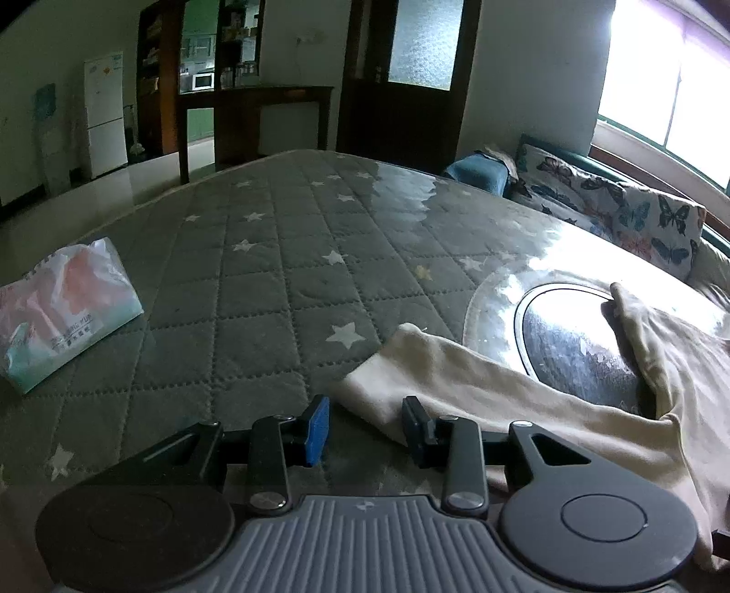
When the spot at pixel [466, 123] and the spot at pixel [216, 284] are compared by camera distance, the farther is the spot at pixel [466, 123].
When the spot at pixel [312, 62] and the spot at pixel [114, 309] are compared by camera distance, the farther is the spot at pixel [312, 62].
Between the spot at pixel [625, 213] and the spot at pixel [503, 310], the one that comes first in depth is the spot at pixel [503, 310].
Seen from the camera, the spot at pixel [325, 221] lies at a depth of 38.9 centimeters.
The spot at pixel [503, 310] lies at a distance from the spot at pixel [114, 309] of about 32.5 centimeters.
